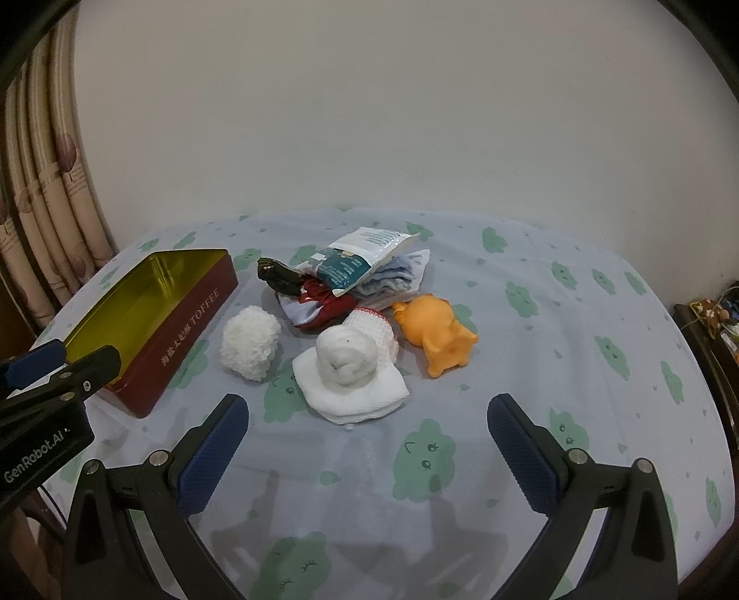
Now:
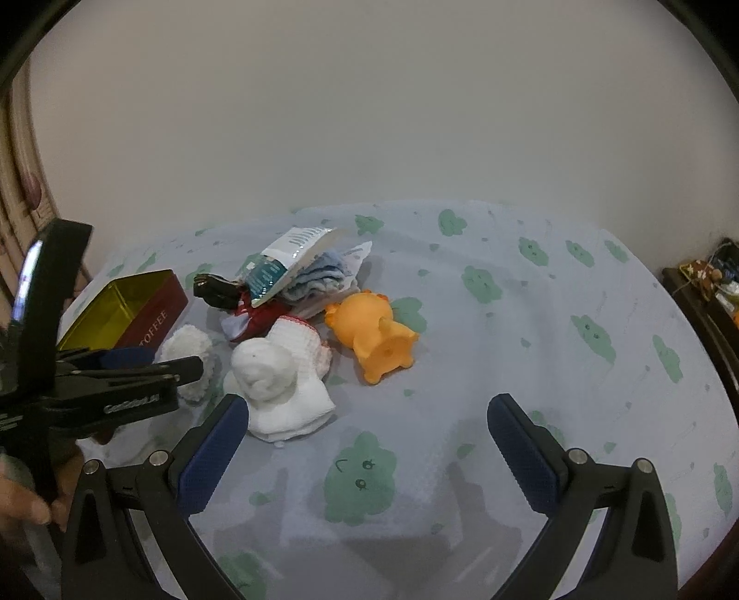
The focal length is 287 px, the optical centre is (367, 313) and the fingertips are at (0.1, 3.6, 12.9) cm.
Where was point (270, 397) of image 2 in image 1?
[351, 381]
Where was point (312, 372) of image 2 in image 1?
[389, 361]
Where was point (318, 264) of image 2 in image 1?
[391, 265]
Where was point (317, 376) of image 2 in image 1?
[393, 366]
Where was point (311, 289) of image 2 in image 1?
[384, 287]
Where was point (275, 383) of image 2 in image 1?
[361, 368]
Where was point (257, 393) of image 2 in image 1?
[342, 376]
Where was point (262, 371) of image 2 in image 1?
[353, 355]
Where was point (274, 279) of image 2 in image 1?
[357, 272]
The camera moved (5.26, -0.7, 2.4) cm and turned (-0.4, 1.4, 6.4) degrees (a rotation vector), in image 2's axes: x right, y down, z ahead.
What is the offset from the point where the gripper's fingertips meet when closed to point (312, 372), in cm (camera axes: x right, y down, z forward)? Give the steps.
Match in image 1: (389, 361)
Lens distortion: small
With the camera's turn undone = (389, 361) rotated by (0.4, -1.4, -6.4) degrees = (387, 357)
Disparity in x = 387 − 312 = 75 px
Pixels from centre = 387 − 367 = 20 px
Depth = (focal length × move right − pixels from centre × move ahead) / disparity = (287 × 5.26 − 20 × 2.4) / 75 = (1509.62 − 48) / 75 = 1461.62 / 75 = 19.5 cm
Right of the camera = (x − centre x) × depth / focal length = (312 − 367) × 19.5 / 287 = -3.7 cm
Down from the camera = (y − centre y) × depth / focal length = (372 − 313) × 19.5 / 287 = 4.0 cm
From the fingertips = (right, down, depth) − fingertips = (-3.7, 4.0, 19.5) − (0.1, 3.6, 12.9) = (-3.8, 0.4, 6.6) cm
Between the fingers? no
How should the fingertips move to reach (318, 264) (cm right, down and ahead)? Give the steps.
Match in image 1: (391, 265)
Lens distortion: small
With the camera's turn undone = (391, 265) rotated by (0.4, -1.4, -6.4) degrees = (378, 261)
Disparity in x = 378 − 318 = 60 px
Pixels from centre = 378 − 367 = 11 px
Depth = (focal length × move right − pixels from centre × move ahead) / disparity = (287 × 5.26 − 11 × 2.4) / 60 = (1509.62 − 26.4) / 60 = 1483.22 / 60 = 24.7 cm
Right of the camera = (x − centre x) × depth / focal length = (318 − 367) × 24.7 / 287 = -4.2 cm
Down from the camera = (y − centre y) × depth / focal length = (264 − 313) × 24.7 / 287 = -4.2 cm
From the fingertips = (right, down, depth) − fingertips = (-4.2, -4.2, 24.7) − (0.1, 3.6, 12.9) = (-4.3, -7.8, 11.8) cm
Between the fingers? no
